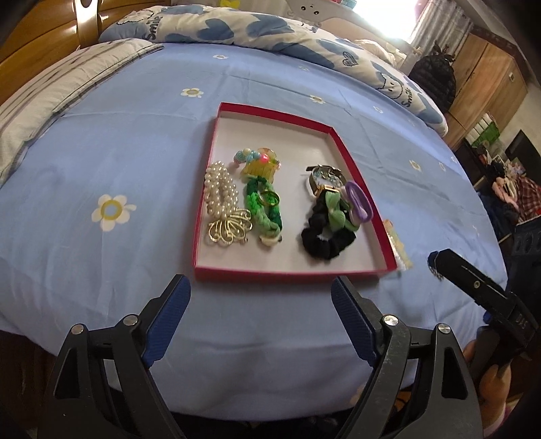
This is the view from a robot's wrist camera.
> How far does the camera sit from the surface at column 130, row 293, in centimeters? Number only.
14.6
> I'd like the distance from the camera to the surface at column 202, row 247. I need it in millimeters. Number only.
187
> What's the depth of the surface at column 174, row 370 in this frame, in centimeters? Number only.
12.5
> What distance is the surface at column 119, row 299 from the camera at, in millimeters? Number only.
139
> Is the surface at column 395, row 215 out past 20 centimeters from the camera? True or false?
true
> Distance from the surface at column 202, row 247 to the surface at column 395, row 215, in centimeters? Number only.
30.6
